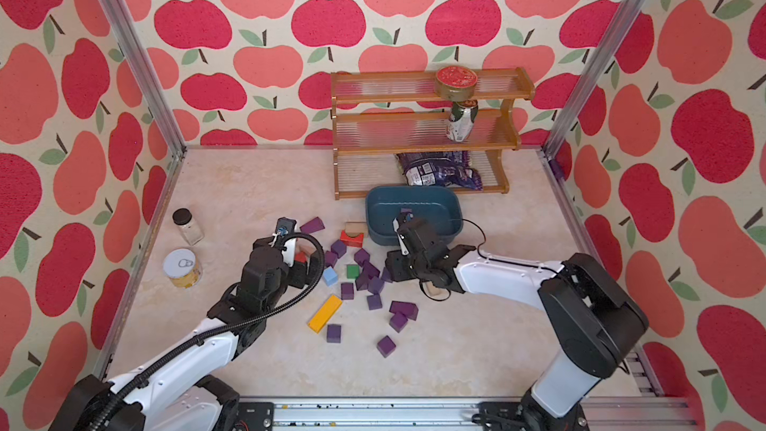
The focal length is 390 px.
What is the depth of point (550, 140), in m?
1.223
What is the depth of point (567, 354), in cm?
50.5
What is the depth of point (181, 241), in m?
1.009
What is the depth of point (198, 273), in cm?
94.2
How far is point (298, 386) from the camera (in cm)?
80.3
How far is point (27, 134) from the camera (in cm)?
67.1
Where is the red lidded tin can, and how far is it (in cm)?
(452, 82), 91.1 cm
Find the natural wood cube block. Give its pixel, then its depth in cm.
(353, 229), 101.4 cm
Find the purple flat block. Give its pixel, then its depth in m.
(411, 311), 0.881 m
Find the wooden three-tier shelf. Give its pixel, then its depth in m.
(450, 126), 1.001 m
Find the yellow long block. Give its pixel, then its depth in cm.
(329, 307), 90.1 cm
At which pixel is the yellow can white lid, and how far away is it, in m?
(181, 265), 0.913 m
